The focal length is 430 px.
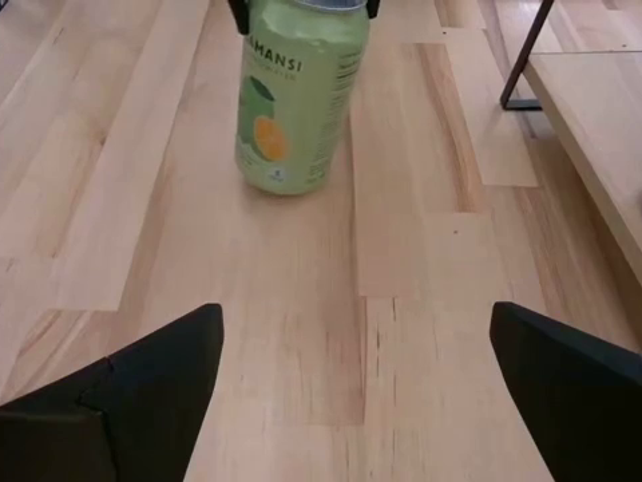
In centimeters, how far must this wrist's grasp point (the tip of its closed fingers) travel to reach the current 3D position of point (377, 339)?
13.9

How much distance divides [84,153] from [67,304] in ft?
0.401

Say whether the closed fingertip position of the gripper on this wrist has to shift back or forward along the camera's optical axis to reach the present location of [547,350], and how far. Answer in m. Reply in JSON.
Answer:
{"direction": "back", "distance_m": 0.025}

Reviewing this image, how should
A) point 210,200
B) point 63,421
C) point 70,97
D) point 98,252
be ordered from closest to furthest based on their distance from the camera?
point 63,421
point 98,252
point 210,200
point 70,97

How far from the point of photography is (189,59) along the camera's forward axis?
0.379 meters

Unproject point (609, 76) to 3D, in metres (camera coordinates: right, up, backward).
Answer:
(0.207, 0.118, -0.310)

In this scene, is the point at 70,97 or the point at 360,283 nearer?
the point at 360,283

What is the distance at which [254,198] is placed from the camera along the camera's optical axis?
29.6 cm

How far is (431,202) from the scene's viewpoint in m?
0.298

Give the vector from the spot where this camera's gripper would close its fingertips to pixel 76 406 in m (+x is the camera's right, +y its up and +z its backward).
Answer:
(-0.044, -0.003, 0.050)

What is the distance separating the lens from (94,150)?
0.316 metres

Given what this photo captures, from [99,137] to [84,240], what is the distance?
0.094 meters

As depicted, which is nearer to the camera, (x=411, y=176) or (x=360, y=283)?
(x=360, y=283)

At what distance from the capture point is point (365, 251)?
0.275 metres

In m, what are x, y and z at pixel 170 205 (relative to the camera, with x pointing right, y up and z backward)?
(-0.100, 0.023, -0.290)

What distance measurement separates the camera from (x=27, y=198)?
11.39 inches

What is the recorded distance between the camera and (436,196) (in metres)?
0.302

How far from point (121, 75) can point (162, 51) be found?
4.4 centimetres

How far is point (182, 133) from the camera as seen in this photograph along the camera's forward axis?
0.328m

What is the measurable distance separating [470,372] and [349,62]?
17.6 cm

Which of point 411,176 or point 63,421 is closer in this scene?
point 63,421

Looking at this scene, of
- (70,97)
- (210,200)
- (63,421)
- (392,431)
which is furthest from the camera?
(70,97)

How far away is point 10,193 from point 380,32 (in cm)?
33.5

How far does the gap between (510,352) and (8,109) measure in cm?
39.5

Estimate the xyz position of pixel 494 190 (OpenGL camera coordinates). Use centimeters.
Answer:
(12.2, 3.5, -30.7)

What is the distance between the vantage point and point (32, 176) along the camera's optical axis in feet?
0.987

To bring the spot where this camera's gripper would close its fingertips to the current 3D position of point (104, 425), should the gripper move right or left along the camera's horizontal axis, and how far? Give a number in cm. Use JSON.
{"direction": "left", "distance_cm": 4.1}
